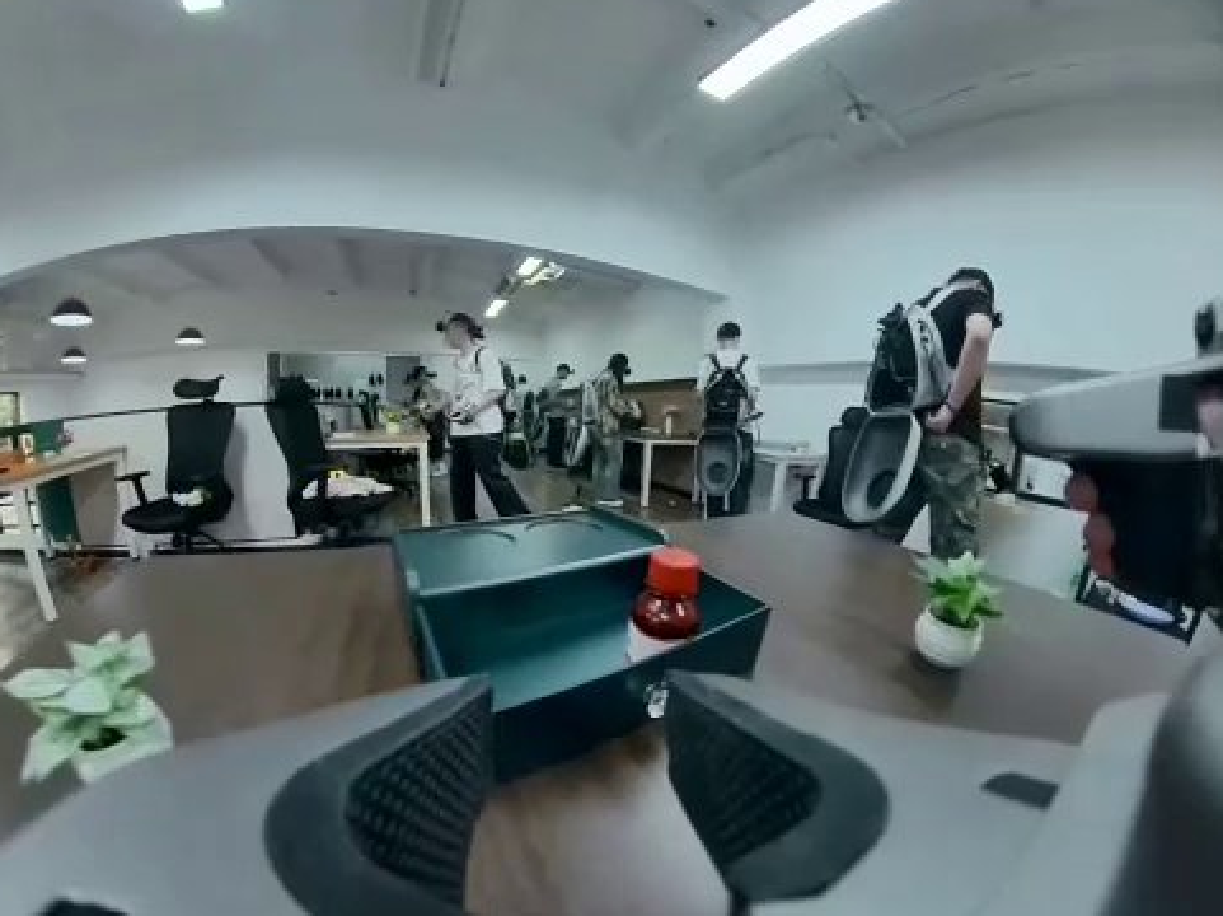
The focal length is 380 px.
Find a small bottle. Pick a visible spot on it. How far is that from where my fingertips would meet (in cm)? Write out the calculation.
Where the fingertips would meet: pixel (604, 669), depth ≈ 11.0 cm
Small bottle: pixel (664, 614), depth ≈ 23.2 cm
Forward = object depth − fingertip depth = 23.2 − 11.0 = 12.2 cm
Right of the fingertips ≈ 4.6 cm
Down from the fingertips ≈ 2.3 cm
Straight-line distance = √(forward² + right² + down²) = √(12.2² + 4.6² + 2.3²) = 13.2 cm
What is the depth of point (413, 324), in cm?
484.3
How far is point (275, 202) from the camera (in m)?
1.73
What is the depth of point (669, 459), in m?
4.77
